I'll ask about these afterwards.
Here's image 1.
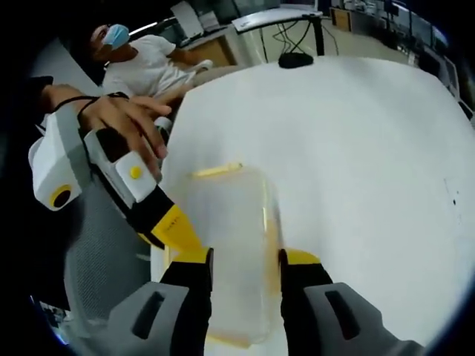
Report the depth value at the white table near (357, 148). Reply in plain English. Along the camera's viewing axis, the white table near (357, 148) is 7.4 in out.
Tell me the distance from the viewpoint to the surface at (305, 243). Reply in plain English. The z-distance from the camera to the surface at (305, 243) is 6.5 in.
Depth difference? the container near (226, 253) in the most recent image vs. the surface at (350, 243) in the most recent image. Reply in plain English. Relative to the surface at (350, 243) in the most recent image, the container near (226, 253) in the most recent image is further back by 1.8 in.
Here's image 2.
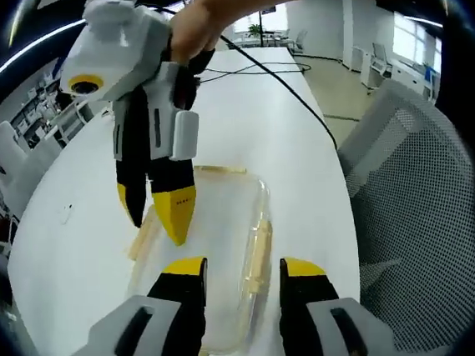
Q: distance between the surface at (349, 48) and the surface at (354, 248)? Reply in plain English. Taking depth into account, the surface at (349, 48) and the surface at (354, 248) are 178.4 in apart.
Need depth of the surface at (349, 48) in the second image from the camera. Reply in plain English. The z-distance from the camera to the surface at (349, 48) in the second image is 101.2 in.
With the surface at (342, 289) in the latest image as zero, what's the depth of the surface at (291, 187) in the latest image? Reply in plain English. Behind the surface at (342, 289) in the latest image, at a greater camera distance, sits the surface at (291, 187) in the latest image, by 4.2 in.
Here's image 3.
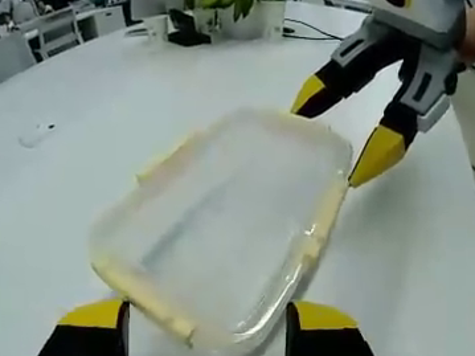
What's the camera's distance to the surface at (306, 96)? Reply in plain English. The camera sees the surface at (306, 96) at a depth of 8.7 in.
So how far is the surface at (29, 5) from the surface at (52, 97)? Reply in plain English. The segment joining the surface at (29, 5) and the surface at (52, 97) has a length of 168.6 in.
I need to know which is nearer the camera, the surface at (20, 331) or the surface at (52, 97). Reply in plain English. Depth-wise, of the surface at (20, 331) and the surface at (52, 97), the nearer is the surface at (20, 331).
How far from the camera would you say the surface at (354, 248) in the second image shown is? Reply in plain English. From where the picture was taken, the surface at (354, 248) in the second image shown is about 6.6 in away.
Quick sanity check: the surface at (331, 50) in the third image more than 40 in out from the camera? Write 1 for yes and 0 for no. 0
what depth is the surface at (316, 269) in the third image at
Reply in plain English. The surface at (316, 269) in the third image is at a depth of 7.7 in.
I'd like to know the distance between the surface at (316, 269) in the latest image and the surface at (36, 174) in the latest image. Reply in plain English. The distance separating the surface at (316, 269) in the latest image and the surface at (36, 174) in the latest image is roughly 12.8 in.
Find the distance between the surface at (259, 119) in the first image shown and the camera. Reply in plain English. Relative to the camera, the surface at (259, 119) in the first image shown sits at a depth of 10.7 in.
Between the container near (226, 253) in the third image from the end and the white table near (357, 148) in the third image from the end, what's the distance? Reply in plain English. The estimated distance from the white table near (357, 148) in the third image from the end to the container near (226, 253) in the third image from the end is 9.4 in.
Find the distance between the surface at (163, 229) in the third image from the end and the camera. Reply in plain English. The z-distance from the camera to the surface at (163, 229) in the third image from the end is 3.9 in.
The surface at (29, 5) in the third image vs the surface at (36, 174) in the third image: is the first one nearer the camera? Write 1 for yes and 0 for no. 0
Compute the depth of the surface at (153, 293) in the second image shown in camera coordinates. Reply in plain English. The distance between the camera and the surface at (153, 293) in the second image shown comes out to 2.5 in.
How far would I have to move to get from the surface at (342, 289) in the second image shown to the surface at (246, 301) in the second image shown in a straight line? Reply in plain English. Measured point to point, the surface at (342, 289) in the second image shown and the surface at (246, 301) in the second image shown are 4.2 in apart.
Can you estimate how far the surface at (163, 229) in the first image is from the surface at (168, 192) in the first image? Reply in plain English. The straight-line distance between the surface at (168, 192) in the first image and the surface at (163, 229) in the first image is 7.5 in.
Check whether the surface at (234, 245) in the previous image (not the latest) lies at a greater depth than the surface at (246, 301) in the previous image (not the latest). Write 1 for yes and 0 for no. 1
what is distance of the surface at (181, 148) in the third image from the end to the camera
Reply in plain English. Measured from the camera, the surface at (181, 148) in the third image from the end is 12.3 in away.
